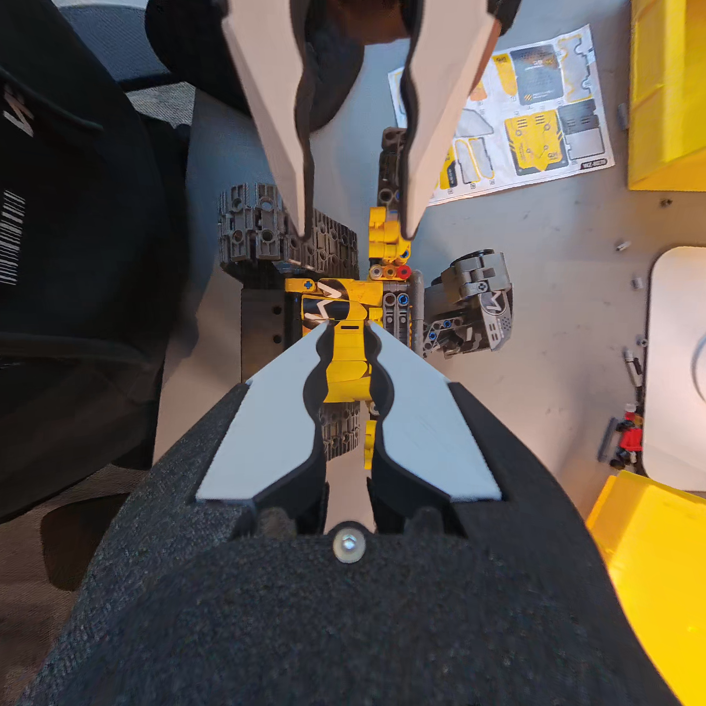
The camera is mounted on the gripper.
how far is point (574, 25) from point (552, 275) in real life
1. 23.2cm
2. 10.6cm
1. 23.2cm
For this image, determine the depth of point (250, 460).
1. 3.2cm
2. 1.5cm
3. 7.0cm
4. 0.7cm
3. 7.0cm
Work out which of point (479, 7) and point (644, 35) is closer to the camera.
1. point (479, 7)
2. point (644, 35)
1. point (479, 7)
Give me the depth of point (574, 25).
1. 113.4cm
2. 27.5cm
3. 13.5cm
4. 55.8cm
2. 27.5cm
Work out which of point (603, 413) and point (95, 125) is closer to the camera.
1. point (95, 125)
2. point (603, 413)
1. point (95, 125)
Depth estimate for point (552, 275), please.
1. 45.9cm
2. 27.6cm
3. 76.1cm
2. 27.6cm
